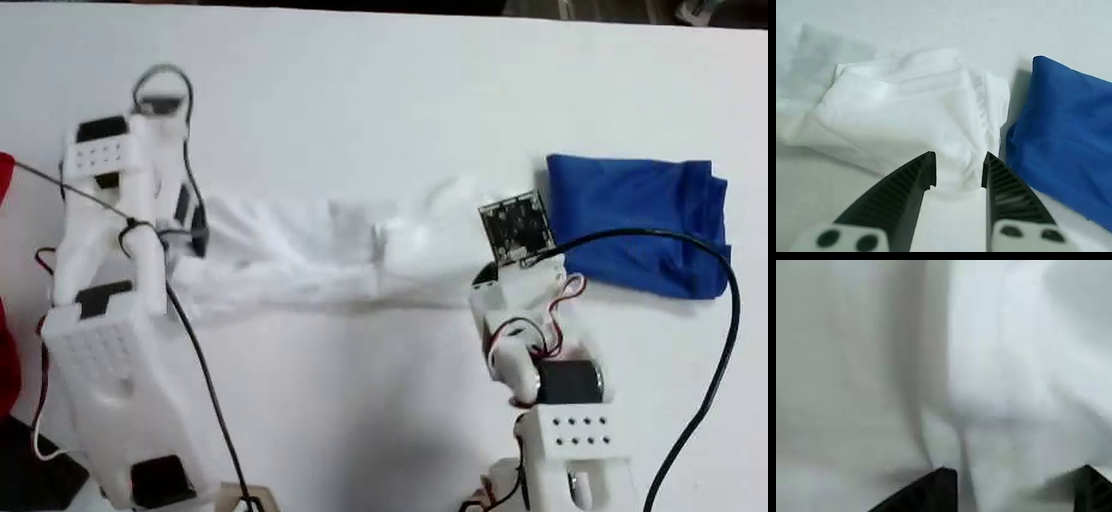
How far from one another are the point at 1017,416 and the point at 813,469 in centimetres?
7.0

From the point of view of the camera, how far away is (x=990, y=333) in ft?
0.424

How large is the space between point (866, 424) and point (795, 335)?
34 mm

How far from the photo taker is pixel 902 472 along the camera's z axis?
16.0cm

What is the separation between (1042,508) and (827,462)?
70mm

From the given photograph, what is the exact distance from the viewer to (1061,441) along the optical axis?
0.138 meters

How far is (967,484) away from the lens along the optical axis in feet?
0.478

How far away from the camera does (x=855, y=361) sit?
0.488 feet

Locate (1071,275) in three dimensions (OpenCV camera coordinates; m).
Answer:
(0.033, -0.029, 0.127)

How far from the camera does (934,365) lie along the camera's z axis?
0.136m

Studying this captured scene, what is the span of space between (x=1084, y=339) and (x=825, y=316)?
7.3 centimetres

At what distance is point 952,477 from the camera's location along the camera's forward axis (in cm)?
13.1

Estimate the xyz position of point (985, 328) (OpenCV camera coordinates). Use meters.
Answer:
(0.011, -0.015, 0.129)

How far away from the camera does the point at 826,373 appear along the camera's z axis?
5.93 inches

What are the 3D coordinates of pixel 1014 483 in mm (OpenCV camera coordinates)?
(21, 29, 143)

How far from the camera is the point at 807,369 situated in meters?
0.150

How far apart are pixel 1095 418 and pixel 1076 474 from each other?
18mm
